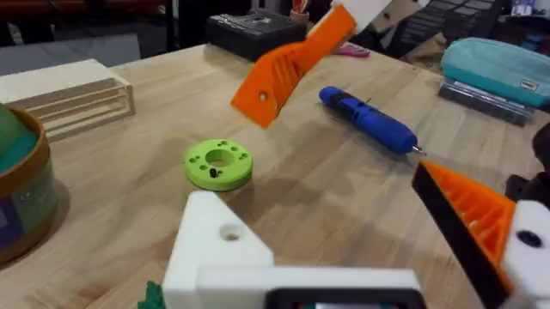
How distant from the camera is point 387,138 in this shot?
507mm

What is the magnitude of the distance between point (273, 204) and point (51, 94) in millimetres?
332

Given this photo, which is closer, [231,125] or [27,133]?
[27,133]

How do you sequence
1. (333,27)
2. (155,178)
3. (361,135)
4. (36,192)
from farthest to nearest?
(361,135) > (155,178) > (36,192) > (333,27)

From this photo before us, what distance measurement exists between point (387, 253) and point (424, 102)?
1.536 feet

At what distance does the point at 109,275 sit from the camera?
28.8 cm

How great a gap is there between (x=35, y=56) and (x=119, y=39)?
1.077 ft

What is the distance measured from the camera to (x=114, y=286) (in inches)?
11.02

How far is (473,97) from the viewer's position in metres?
0.702

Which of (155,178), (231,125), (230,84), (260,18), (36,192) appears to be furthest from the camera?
(260,18)

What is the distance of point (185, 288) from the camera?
103 mm

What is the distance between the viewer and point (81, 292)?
27.2 centimetres

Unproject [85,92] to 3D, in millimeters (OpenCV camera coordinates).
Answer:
(-270, -95, 452)

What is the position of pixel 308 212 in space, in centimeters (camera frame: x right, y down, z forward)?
(4.4, 6.8, 38.6)

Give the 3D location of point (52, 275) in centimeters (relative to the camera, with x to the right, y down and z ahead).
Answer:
(-19.6, 10.6, 27.9)

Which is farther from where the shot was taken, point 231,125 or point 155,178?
point 231,125

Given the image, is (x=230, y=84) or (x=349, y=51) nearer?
(x=230, y=84)

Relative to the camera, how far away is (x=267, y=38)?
72.8cm

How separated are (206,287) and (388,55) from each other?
72.09 inches

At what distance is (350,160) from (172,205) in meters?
0.270

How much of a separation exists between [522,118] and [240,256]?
0.782m

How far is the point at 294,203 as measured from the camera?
39.5 cm

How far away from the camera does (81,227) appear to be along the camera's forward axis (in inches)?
12.66
